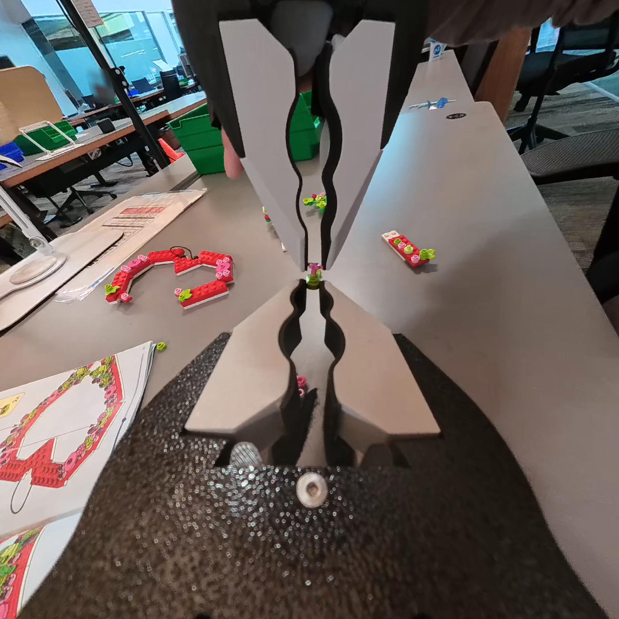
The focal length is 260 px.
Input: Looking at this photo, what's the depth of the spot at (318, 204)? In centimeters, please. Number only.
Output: 33.9
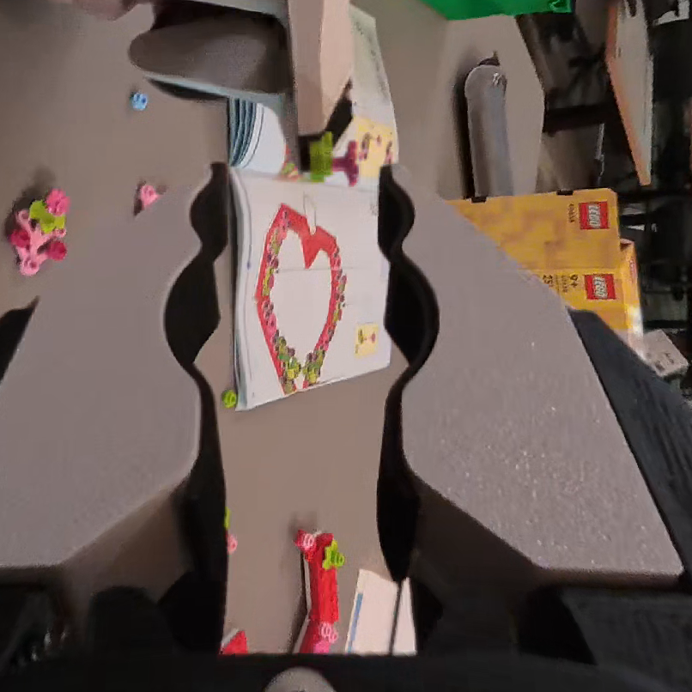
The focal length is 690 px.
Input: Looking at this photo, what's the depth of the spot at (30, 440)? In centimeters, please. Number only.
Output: 7.7
